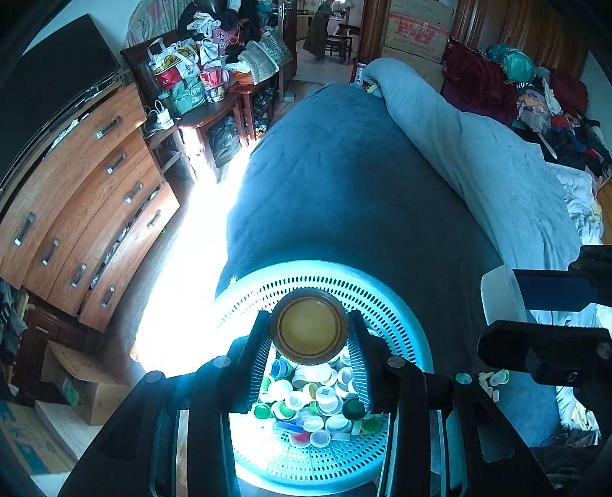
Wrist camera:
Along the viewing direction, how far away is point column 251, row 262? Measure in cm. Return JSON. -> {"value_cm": 41.5}
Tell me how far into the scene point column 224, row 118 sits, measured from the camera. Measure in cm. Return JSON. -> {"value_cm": 101.2}
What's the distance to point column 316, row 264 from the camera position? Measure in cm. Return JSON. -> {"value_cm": 33.8}
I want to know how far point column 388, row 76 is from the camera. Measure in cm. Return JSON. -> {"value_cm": 67.1}
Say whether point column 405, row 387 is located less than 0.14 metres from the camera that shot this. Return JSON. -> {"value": true}
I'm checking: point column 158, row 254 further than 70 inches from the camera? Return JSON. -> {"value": false}
